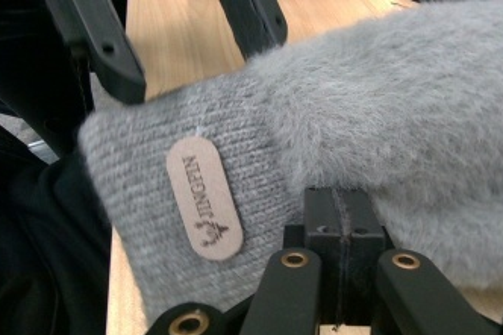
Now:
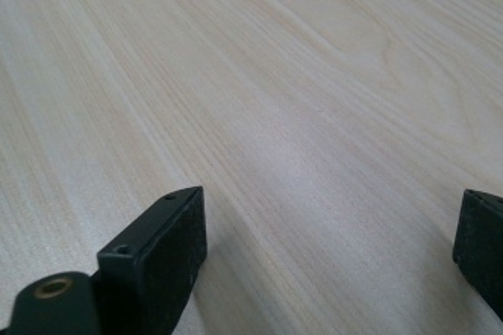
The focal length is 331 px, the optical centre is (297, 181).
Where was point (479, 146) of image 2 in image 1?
out of view
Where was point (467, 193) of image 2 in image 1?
on the gripper
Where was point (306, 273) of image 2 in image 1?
out of view
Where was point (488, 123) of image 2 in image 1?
out of view
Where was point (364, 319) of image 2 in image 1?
out of view
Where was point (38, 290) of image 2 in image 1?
on the gripper
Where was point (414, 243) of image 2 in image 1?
out of view
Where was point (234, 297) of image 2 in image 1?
out of view
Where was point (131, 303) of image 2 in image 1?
on the gripper
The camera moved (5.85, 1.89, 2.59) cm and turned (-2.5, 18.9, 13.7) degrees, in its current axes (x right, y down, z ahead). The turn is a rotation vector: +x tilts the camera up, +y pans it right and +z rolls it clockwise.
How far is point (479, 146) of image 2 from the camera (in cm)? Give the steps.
Match in image 1: out of view, so can't triangulate
Depth by eye: about 12.4 cm
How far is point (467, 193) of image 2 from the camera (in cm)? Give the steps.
Match in image 1: it moves with the camera, so can't triangulate
Depth by eye: about 8.3 cm
